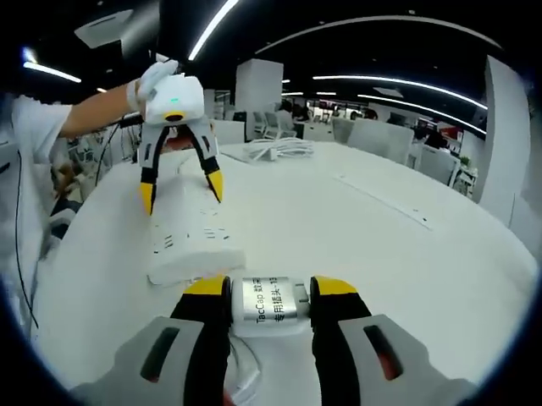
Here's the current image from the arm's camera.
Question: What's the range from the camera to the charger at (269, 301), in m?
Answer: Estimated at 0.086 m.

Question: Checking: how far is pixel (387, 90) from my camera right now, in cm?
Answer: The camera is 340.7 cm from pixel (387, 90).

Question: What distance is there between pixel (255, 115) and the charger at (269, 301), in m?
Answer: 4.376 m or so.

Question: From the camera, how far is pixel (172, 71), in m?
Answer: It's about 0.144 m away.

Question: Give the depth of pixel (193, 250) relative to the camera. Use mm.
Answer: It's 134 mm away.

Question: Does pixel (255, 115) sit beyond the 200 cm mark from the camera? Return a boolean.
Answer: True

